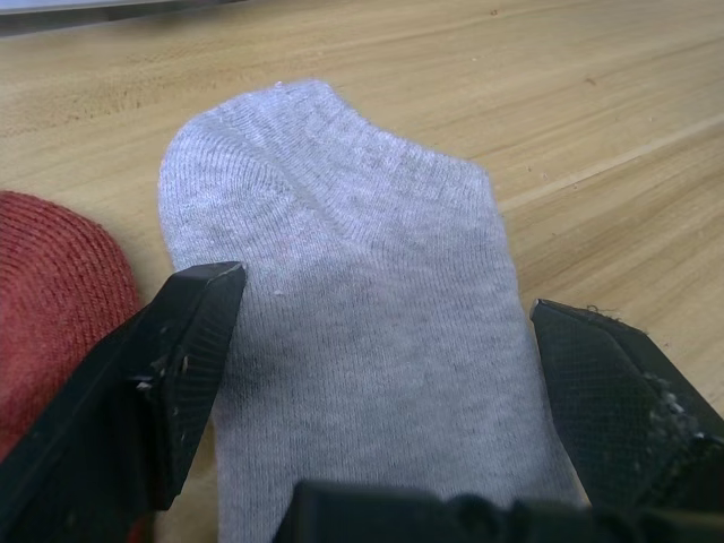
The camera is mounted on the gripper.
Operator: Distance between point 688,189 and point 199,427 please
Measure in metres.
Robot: I'd say 0.177 m.
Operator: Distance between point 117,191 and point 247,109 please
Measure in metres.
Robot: I'd say 0.045 m.
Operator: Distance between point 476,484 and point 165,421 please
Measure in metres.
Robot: I'd say 0.061 m.
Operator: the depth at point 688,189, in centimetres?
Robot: That's 16.0 cm.
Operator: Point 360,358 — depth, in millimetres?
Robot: Point 360,358 sits about 95 mm away.
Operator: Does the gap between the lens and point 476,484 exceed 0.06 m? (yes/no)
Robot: Yes
